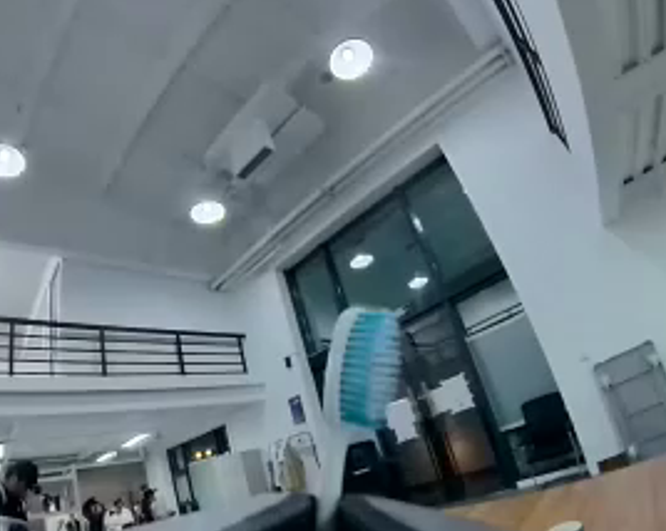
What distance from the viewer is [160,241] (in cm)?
653.4

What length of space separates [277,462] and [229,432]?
144.4 cm

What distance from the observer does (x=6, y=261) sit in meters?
5.63

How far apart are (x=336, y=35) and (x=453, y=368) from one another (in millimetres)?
4739

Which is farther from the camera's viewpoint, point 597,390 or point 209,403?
point 209,403

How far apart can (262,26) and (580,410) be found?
19.357ft

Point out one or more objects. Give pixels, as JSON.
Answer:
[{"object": "toothbrush", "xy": [329, 522]}]

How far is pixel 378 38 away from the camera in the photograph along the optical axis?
490.8cm

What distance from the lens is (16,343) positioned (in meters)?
4.35

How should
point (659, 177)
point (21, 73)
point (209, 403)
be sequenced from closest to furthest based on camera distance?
point (659, 177) → point (21, 73) → point (209, 403)

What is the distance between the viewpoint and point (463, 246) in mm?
4948

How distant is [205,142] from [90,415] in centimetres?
438.2

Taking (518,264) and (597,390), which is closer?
(597,390)

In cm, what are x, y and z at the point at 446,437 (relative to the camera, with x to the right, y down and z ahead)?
(151.0, 226.0, 449.9)

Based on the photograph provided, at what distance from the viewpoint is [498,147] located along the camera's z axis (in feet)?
14.83

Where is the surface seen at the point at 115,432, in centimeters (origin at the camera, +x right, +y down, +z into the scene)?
(-369.5, 276.0, 537.7)

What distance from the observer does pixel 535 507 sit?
99.6cm

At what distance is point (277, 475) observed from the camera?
223.33 inches
